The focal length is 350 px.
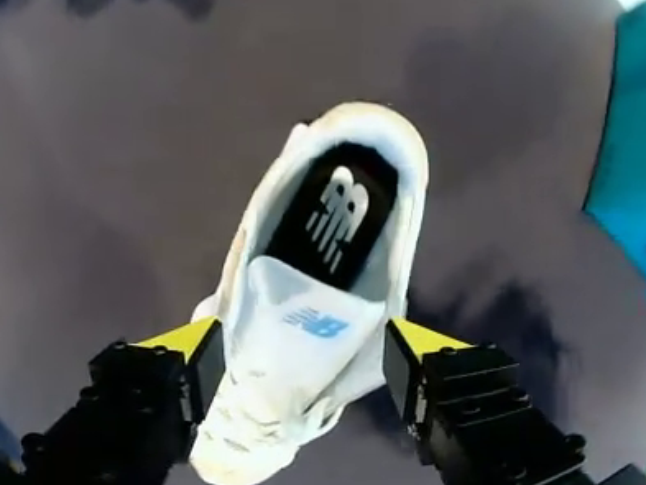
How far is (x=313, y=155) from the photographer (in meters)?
0.165

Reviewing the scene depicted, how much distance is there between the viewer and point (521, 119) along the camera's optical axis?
0.259 meters

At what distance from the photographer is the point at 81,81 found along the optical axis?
22.6cm

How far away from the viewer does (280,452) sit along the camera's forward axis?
0.578ft

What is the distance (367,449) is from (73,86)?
0.420 metres

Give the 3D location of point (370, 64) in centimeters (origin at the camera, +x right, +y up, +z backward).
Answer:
(3.9, 13.8, -24.5)

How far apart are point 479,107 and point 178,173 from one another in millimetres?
250

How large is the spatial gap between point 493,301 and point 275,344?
8.30 inches

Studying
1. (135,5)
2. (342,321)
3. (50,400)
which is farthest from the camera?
(50,400)

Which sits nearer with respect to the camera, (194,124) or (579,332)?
(194,124)

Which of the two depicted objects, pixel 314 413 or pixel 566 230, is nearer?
pixel 314 413

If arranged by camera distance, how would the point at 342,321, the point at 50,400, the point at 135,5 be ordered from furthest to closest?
1. the point at 50,400
2. the point at 135,5
3. the point at 342,321

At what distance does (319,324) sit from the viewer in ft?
0.458

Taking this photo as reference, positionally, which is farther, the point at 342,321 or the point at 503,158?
the point at 503,158

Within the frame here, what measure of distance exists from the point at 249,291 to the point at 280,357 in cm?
3.2

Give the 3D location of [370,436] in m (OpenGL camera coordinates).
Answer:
(0.044, -0.175, -0.273)

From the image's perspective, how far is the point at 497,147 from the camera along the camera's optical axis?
0.850 ft

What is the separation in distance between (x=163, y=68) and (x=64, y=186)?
13.4 cm

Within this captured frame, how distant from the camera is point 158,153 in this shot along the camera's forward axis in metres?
0.239

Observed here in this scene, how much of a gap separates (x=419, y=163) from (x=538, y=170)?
194 millimetres

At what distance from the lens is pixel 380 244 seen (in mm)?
193

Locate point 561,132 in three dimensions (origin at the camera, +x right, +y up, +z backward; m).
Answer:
(0.232, 0.096, -0.263)

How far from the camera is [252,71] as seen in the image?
0.782 feet
